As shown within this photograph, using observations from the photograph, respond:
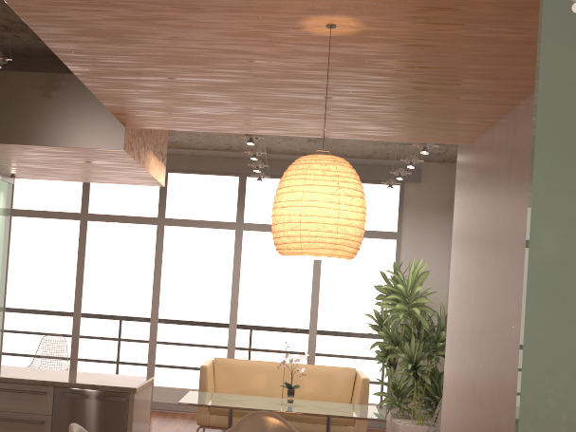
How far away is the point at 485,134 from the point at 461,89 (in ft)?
3.83

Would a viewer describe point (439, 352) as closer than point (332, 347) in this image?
Yes

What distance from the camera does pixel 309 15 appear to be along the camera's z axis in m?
3.69

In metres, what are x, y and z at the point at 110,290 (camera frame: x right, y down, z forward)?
(-2.30, 0.96, 10.68)

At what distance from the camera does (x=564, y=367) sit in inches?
39.2

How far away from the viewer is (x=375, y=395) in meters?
10.6

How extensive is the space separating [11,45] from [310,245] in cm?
398

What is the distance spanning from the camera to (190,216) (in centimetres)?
1078

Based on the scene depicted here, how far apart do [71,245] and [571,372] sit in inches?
403

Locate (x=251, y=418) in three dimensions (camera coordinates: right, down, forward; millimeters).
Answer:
(-222, 1250, 5118)

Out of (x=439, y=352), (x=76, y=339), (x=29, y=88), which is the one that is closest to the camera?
(x=29, y=88)

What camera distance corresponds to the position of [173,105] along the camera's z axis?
557 cm

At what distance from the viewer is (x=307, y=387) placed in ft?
30.5

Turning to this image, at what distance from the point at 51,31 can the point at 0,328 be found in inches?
200

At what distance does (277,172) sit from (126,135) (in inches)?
176

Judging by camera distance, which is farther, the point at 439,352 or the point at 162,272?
the point at 162,272

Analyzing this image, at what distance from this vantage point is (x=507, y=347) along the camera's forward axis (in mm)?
4896

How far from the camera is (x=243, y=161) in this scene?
10.8 metres

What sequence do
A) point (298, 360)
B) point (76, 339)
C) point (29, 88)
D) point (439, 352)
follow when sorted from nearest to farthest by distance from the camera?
1. point (29, 88)
2. point (298, 360)
3. point (439, 352)
4. point (76, 339)

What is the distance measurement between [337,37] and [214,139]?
615 cm

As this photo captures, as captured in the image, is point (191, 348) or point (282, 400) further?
point (191, 348)

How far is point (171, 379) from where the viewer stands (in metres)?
10.6

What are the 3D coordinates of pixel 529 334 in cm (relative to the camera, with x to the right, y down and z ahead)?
(28, 14, 100)
